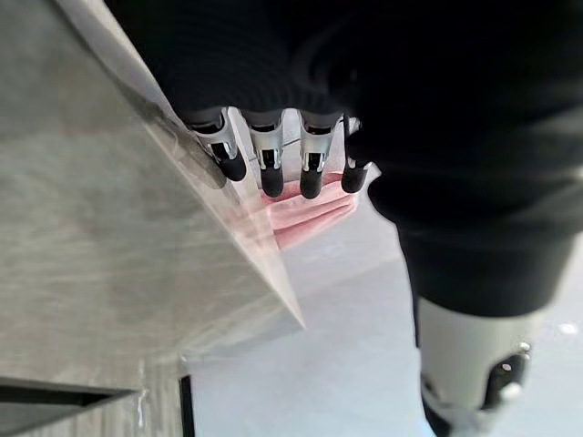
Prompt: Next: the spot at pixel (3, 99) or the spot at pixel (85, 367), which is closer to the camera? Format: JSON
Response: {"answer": "spot at pixel (3, 99)"}

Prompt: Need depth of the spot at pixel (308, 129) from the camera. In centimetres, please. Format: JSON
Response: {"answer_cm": 12.8}

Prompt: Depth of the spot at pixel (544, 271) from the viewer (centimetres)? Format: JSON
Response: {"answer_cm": 6.1}

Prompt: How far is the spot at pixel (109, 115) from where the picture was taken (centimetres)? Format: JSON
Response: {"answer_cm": 7.2}

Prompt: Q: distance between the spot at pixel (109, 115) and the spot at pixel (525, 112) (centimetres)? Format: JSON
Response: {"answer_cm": 8.9}

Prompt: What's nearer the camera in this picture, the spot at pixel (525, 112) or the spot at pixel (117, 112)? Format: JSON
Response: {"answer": "spot at pixel (525, 112)"}

